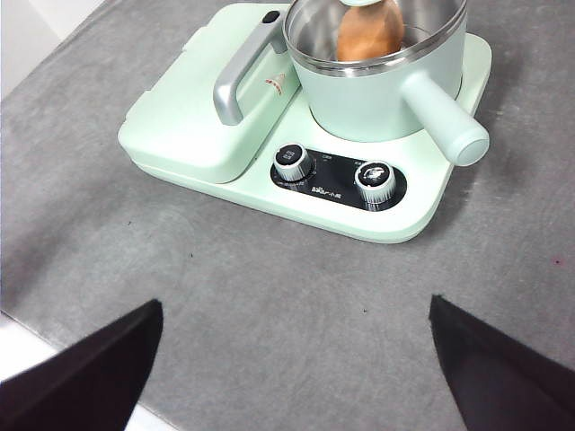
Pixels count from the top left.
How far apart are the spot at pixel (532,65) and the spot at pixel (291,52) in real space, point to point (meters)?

0.288 meters

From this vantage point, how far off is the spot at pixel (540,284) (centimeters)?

32.9 centimeters

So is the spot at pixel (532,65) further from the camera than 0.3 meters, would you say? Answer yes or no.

yes

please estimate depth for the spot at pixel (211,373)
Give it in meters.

0.366 meters

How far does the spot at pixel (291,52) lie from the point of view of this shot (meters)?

0.351 meters

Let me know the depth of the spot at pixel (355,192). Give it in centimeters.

36.1 centimeters

